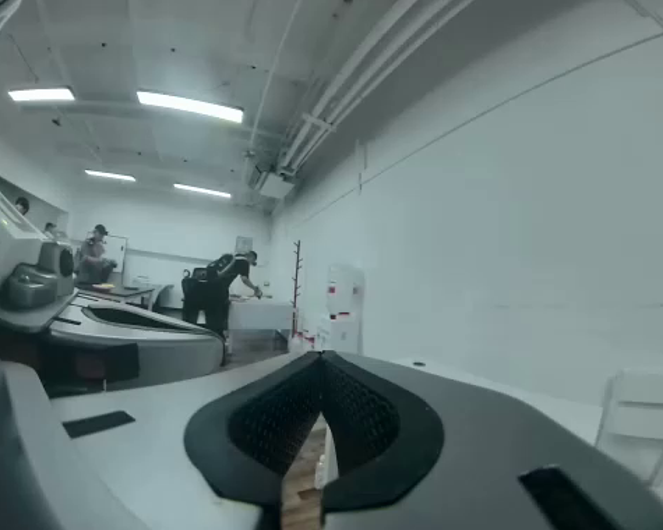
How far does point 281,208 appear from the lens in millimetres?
4932

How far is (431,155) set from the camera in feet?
4.49

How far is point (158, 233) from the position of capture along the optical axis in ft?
13.55

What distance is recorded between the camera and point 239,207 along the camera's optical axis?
505.2 centimetres

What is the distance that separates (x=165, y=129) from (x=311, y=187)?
2.76 meters

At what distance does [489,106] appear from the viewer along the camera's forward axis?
36.32 inches

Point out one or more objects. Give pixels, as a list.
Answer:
- white desk [581,416]

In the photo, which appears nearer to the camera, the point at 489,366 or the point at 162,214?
the point at 489,366

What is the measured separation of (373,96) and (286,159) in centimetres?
158.6

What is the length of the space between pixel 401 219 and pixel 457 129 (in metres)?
0.80

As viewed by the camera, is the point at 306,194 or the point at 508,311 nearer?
the point at 508,311

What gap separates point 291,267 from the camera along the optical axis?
3.92m

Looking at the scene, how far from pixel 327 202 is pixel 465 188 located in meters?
1.93

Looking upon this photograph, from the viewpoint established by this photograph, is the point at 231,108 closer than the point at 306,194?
Yes

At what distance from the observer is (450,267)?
1190mm

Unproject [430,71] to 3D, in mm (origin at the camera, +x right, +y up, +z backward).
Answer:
(881, 1667, -1305)

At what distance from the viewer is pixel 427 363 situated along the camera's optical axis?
101.3 centimetres

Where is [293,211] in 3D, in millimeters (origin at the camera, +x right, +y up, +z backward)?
(-750, 1061, -4043)
